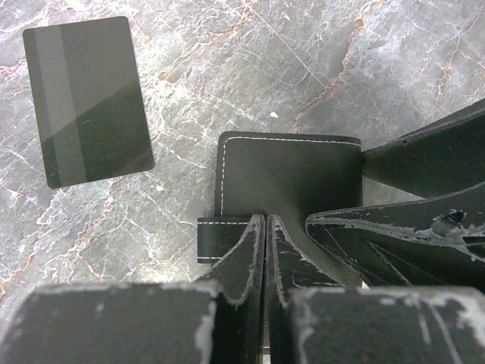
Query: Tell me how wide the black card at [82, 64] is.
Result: 2.1 inches.
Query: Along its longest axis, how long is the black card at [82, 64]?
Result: 3.3 inches.
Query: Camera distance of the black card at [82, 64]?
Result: 6.7 inches.
